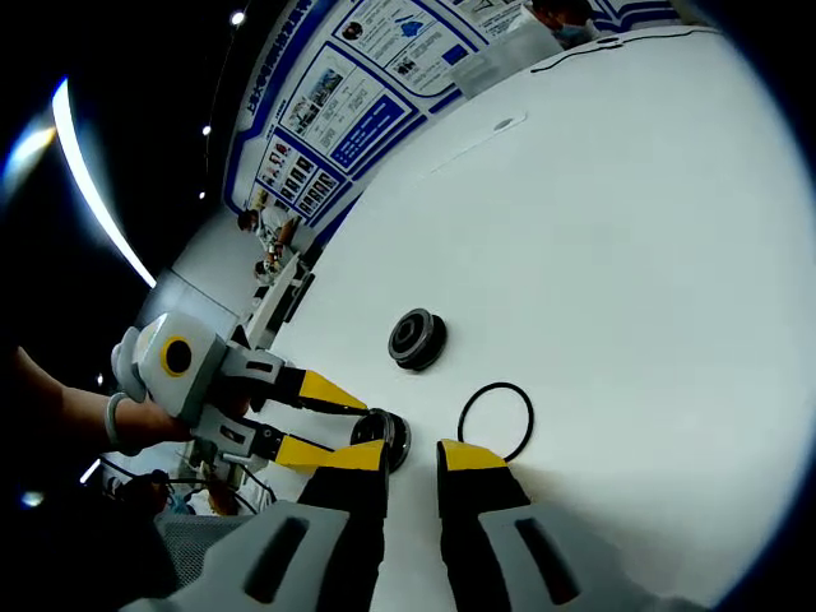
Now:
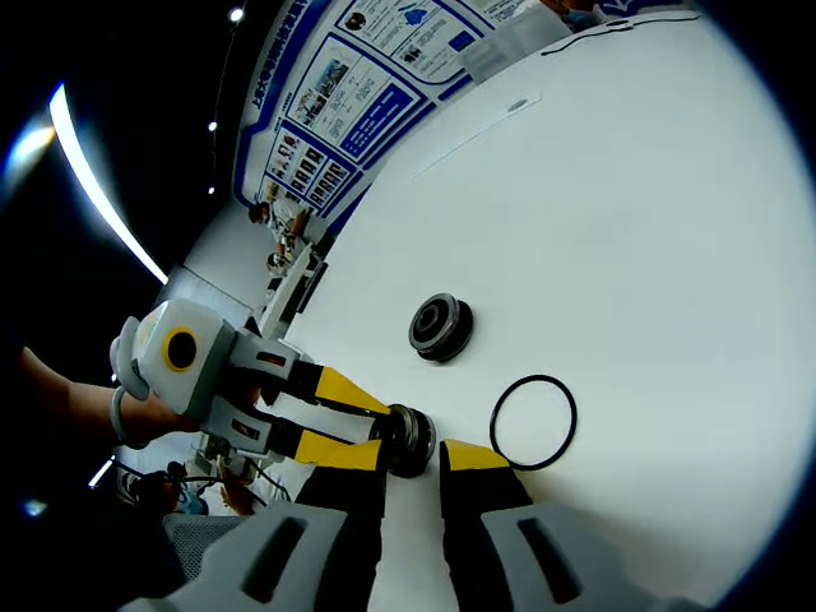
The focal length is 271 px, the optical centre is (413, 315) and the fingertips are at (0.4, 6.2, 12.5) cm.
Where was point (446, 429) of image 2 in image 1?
[420, 431]
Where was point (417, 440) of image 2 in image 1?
[393, 442]
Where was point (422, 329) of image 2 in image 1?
[400, 341]
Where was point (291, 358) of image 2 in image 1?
[277, 365]
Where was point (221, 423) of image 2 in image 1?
[210, 429]
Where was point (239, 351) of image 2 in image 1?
[229, 362]
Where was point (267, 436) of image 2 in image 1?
[251, 441]
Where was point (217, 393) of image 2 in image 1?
[208, 402]
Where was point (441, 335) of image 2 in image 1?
[417, 347]
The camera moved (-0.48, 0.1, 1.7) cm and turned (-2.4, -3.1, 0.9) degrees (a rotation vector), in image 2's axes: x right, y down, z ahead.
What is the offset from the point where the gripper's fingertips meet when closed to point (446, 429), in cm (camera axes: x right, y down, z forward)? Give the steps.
In image 1: (420, 431)
Lens distortion: small
Corrected for the turn = (420, 431) rotated by (2.4, 3.1, -0.9) degrees = (436, 418)
Shift in y = 418 - 429 = -11 px
Pixels from centre = 418 - 315 = 103 px
Depth = (focal length * move down - pixels from centre * move ahead) / shift = (271 * 0.1 - 103 * 1.7) / (-11) = (27.1 - 175.1) / (-11) = -148 / (-11) = 13.5 cm
Right of the camera ~ 1.8 cm
Down from the camera ~ 6.1 cm
Offset = (right, down, depth) - fingertips = (1.8, 6.1, 13.5) - (0.4, 6.2, 12.5) = (1.4, -0.1, 1.0) cm
Is that point where the fingertips would close? maybe
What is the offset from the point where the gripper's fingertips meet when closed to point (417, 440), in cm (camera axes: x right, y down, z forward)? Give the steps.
In image 1: (393, 442)
Lens distortion: too large to triangulate
Estimated depth ~ 13.1 cm
Right of the camera ~ 0.2 cm
Down from the camera ~ 6.6 cm
Offset = (right, down, depth) - fingertips = (0.2, 6.6, 13.1) - (0.4, 6.2, 12.5) = (-0.2, 0.4, 0.6) cm
Is that point where the fingertips would close? maybe
